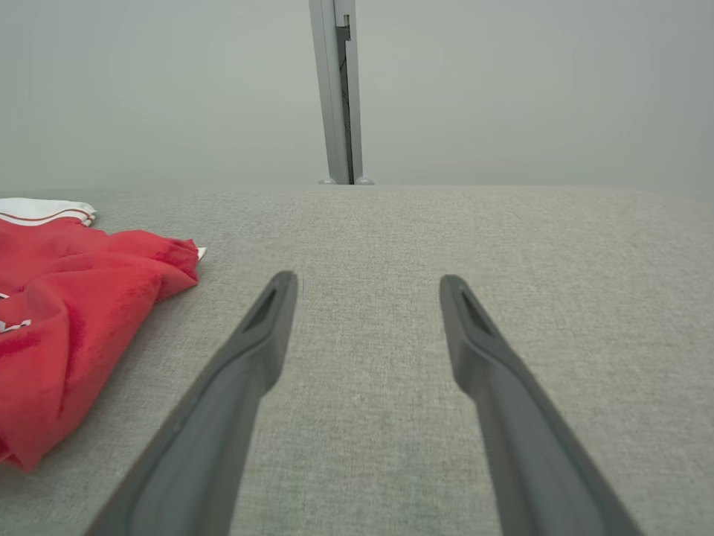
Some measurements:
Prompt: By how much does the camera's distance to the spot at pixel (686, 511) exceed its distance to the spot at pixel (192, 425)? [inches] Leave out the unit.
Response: 2.5

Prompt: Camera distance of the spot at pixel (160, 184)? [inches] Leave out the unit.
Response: 29.3

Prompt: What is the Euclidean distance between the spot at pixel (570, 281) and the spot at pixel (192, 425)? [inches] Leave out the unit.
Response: 9.4

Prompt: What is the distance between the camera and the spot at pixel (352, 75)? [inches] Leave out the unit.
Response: 22.6

